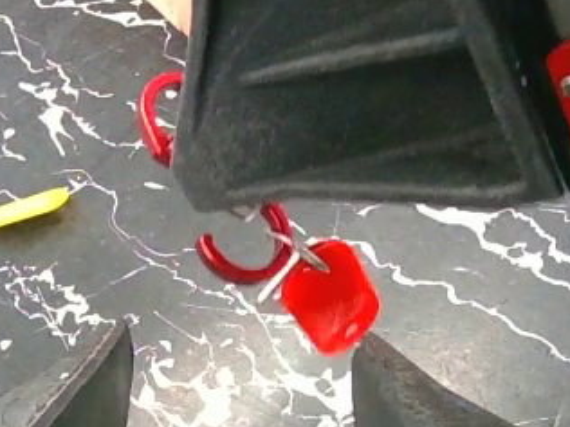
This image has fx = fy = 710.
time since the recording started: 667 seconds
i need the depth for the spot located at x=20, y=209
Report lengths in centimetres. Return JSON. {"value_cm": 33.5}
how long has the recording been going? 667 seconds
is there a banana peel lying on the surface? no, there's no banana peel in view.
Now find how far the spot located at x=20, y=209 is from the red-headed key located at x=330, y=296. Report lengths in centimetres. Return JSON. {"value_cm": 22.1}
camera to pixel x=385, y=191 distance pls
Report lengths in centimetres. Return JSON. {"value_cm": 10.8}
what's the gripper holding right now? it doesn't seem to be holding anything, its fingers are apart with only the surface showing between them.
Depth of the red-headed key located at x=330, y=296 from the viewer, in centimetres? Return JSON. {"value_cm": 16.3}
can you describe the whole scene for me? a dark marble-look surface with white veins has some red curved, hook-like pieces and a red-headed key on it, with something yellow at the left edge. a large black object covers much of the top, and part of another red item shows at the right edge. two dark gripper fingers poke in from the bottom.
